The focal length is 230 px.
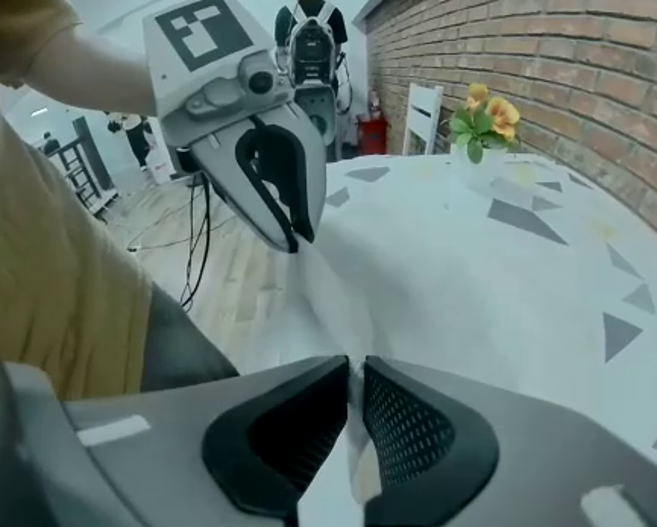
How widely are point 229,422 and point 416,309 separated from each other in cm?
16.1

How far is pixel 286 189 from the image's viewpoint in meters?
0.182

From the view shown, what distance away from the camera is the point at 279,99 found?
15.4cm

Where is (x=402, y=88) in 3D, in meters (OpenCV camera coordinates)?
(0.448, -1.114, 1.171)

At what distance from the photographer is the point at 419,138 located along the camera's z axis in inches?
38.71

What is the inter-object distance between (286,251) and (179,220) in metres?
2.161

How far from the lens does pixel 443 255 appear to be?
0.216 m

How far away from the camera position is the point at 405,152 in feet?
3.987

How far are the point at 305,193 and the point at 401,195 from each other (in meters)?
0.199

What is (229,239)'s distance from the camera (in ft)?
5.129

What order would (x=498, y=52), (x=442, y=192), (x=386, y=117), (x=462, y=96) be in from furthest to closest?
(x=386, y=117)
(x=462, y=96)
(x=498, y=52)
(x=442, y=192)

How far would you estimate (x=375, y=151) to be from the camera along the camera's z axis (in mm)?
1825

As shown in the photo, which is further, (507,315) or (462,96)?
(462,96)

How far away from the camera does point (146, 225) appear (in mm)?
1911

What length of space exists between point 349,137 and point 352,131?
0.068 metres

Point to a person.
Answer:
[310,3]

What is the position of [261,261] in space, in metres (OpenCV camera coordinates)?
(-0.396, -0.007, 1.351)

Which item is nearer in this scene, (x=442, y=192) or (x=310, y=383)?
(x=310, y=383)
